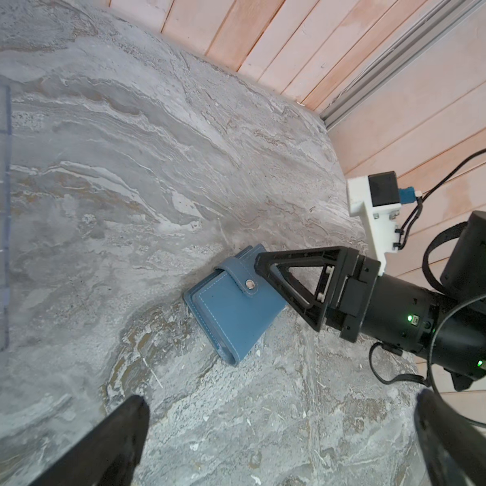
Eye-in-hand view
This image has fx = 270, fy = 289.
Only counting the approach direction, the shut card holder located at (230,315) is forward of the fingertip plane by 13.6 cm.
With respect to the gripper tips, the lateral displacement of the shut card holder located at (230,315) is 4.2 cm left.
